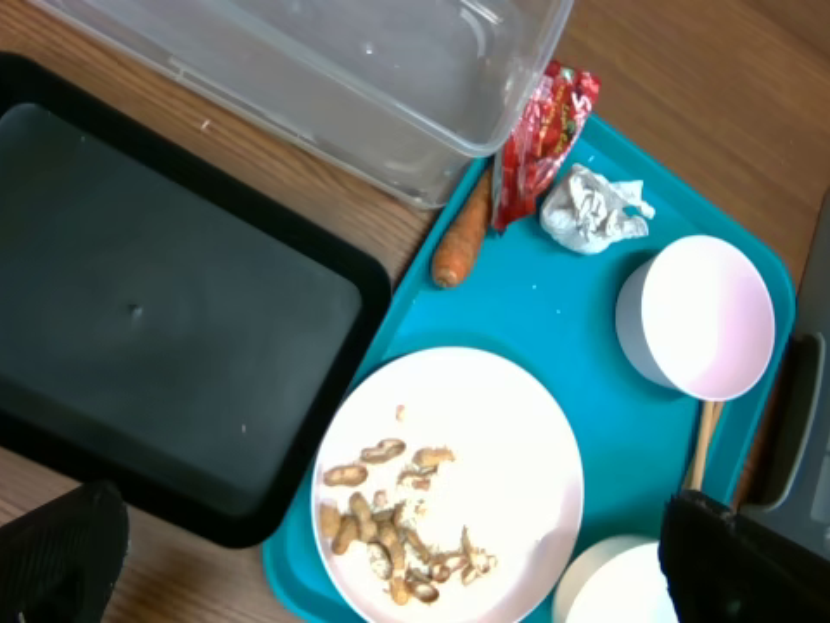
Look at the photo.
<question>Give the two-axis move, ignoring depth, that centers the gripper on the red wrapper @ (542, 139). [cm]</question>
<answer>right: 10.6 cm / up: 0.6 cm</answer>
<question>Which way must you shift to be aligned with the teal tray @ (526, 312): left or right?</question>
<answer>right</answer>
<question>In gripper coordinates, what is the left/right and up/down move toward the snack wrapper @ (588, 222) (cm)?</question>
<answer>right: 13.3 cm / down: 4.2 cm</answer>
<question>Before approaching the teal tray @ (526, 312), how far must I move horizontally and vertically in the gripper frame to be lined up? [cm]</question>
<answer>right: 9.6 cm / down: 11.0 cm</answer>
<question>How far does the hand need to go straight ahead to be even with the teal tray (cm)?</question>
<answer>30.1 cm</answer>
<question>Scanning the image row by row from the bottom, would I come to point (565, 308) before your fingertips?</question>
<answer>no</answer>
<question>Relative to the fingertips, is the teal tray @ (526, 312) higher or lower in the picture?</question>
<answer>higher</answer>
